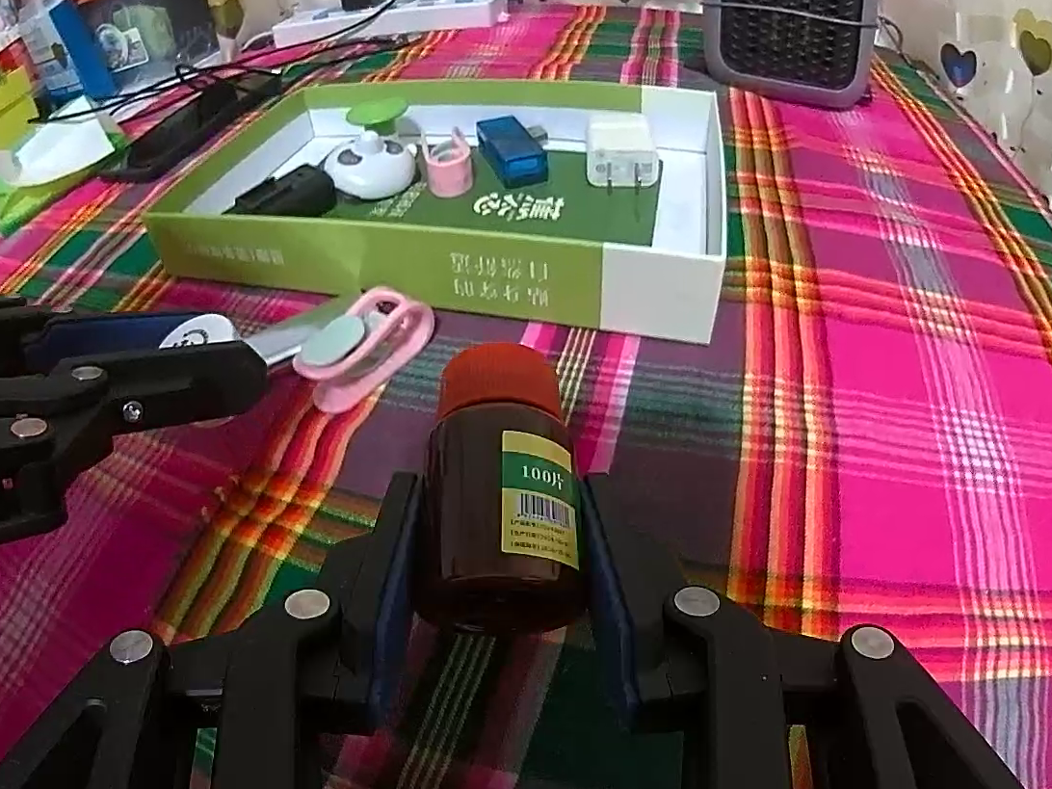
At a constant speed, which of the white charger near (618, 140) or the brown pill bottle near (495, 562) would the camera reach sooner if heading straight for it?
The brown pill bottle.

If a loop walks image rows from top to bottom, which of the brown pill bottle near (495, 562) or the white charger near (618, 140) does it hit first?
The white charger.

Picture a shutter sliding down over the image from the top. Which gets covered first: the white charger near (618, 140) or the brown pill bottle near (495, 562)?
The white charger.

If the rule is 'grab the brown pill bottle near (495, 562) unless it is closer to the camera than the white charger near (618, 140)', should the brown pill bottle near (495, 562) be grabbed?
No.

